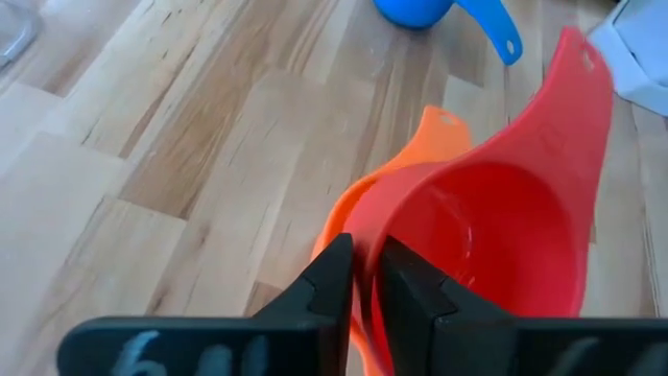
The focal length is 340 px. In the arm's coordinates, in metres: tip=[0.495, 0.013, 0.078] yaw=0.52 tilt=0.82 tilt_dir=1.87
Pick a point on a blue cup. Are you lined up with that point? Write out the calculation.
Blue cup: pixel (491, 19)
Where the gripper would land, going straight down: (320, 291)
Offset right in the image ~ 0.111 m
Offset up in the image ~ 0.185 m
Image right, in the arm's axes = (cos(yaw), sin(yaw)) = (cos(0.52), sin(0.52)) = (0.868, 0.497)
Image up, in the arm's axes = (-sin(yaw), cos(yaw)) = (-0.497, 0.868)
Move = offset right * image right + offset up * image up = 0.111 * (0.868, 0.497) + 0.185 * (-0.497, 0.868) = (0.004, 0.216) m
New position = tip + move = (0.495, 0.013) + (0.004, 0.216) = (0.499, 0.229) m
Length of the move = sqrt(0.004**2 + 0.216**2) = 0.216 m
Lined up (within 0.02 m)? 0.216 >= 0.02, so no
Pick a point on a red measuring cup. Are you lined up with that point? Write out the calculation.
Red measuring cup: pixel (487, 210)
Where the gripper would land, going straight down: (320, 291)
Offset right in the image ~ 0.045 m
Offset up in the image ~ 0.017 m
Image right, in the arm's axes = (cos(yaw), sin(yaw)) = (cos(0.52), sin(0.52)) = (0.868, 0.497)
Image up, in the arm's axes = (-sin(yaw), cos(yaw)) = (-0.497, 0.868)
Move = offset right * image right + offset up * image up = 0.045 * (0.868, 0.497) + 0.017 * (-0.497, 0.868) = (0.031, 0.037) m
New position = tip + move = (0.495, 0.013) + (0.031, 0.037) = (0.526, 0.050) m
Length of the move = sqrt(0.031**2 + 0.037**2) = 0.048 m
Lined up (within 0.02 m)? 0.048 >= 0.02, so no
